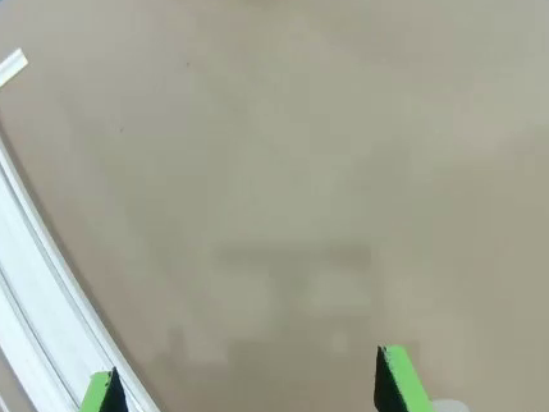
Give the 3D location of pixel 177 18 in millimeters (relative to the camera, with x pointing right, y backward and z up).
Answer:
(-60, -274, 120)

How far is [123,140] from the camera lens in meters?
0.262

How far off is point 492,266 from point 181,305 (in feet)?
0.567

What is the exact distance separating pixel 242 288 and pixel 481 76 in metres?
0.189

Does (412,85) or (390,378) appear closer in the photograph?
(390,378)

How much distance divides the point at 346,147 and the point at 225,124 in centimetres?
6.9

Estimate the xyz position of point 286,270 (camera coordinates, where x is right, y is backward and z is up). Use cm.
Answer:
(0.6, -24.4, -3.4)

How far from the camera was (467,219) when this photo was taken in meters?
0.243

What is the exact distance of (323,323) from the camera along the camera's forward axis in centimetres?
23.8

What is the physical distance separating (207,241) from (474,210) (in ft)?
0.487

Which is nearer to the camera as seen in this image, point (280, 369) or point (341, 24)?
point (280, 369)

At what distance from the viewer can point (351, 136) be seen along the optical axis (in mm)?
254

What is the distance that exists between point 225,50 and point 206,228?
0.108 meters

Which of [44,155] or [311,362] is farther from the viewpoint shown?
[44,155]

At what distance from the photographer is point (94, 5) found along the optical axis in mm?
281

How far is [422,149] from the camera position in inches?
9.88

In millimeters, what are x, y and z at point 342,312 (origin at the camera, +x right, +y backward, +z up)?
(36, -238, -56)

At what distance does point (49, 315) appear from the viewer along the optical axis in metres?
0.243

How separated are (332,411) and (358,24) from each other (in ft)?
0.729

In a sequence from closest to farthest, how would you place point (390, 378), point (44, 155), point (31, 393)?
point (390, 378)
point (31, 393)
point (44, 155)

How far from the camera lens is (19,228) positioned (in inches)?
10.00

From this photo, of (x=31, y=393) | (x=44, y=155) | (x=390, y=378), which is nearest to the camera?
(x=390, y=378)

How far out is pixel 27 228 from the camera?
254 mm
